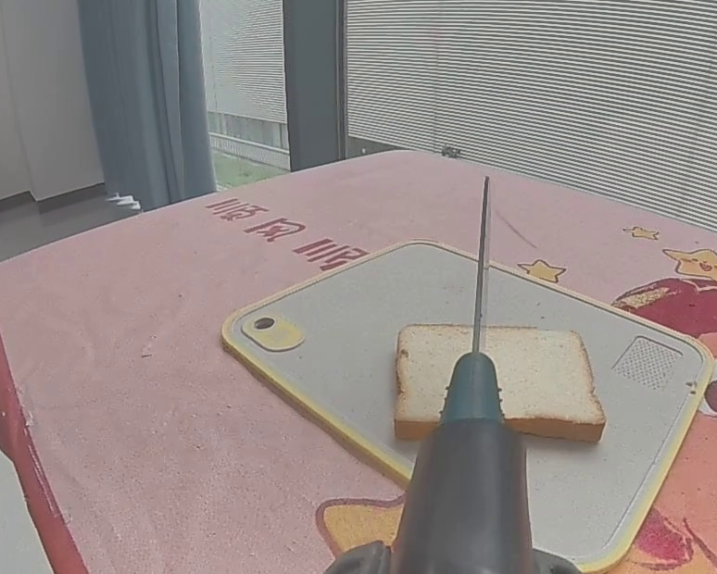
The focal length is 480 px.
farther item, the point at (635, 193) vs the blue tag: no blue tag visible
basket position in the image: can't see any basket
